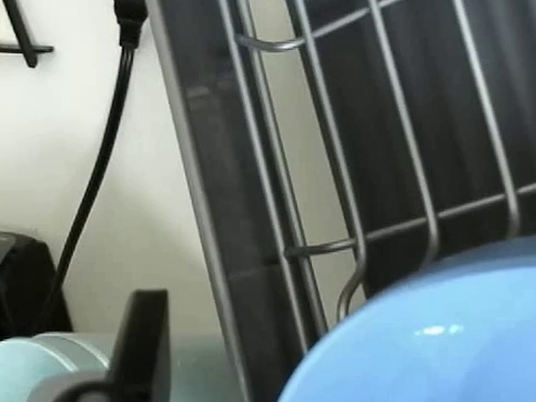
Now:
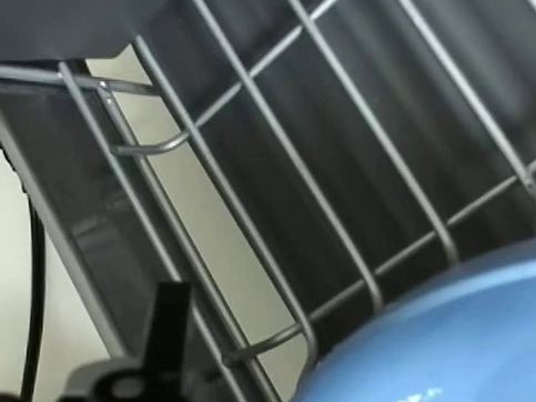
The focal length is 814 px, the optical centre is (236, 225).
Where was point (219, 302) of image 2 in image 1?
[289, 198]
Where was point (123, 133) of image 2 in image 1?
[245, 23]
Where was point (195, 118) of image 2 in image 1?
[314, 28]
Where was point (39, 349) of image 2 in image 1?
[98, 189]
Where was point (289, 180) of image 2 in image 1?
[384, 110]
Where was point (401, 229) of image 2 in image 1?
[473, 183]
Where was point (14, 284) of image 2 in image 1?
[86, 125]
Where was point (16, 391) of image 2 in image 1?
[62, 223]
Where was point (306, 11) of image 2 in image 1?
out of view
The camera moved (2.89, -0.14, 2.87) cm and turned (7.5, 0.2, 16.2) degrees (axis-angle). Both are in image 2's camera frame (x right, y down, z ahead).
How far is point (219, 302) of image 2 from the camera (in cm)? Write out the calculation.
In image 1: (289, 198)
Lens distortion: small
Without the rotation = (289, 198) rotated by (-7.5, -0.2, -16.2) degrees = (292, 290)
Disparity in x = 292 - 219 = 73 px
Pixels from centre = 292 - 236 = 56 px
Depth = (focal length × move right - pixels from centre × move ahead) / disparity = (814 × 2.89 - 56 × 2.87) / 73 = (2352.46 - 160.72) / 73 = 2191.74 / 73 = 30.0 cm
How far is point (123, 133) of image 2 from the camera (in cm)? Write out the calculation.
In image 1: (245, 23)
Lens distortion: small
Without the rotation = (245, 23) rotated by (-7.5, -0.2, -16.2) degrees = (201, 138)
Disparity in x = 201 - 123 = 78 px
Pixels from centre = 201 - 236 = -35 px
Depth = (focal length × move right - pixels from centre × move ahead) / disparity = (814 × 2.89 - (-35) × 2.87) / 78 = (2352.46 - (-100.45)) / 78 = 2452.91 / 78 = 31.4 cm
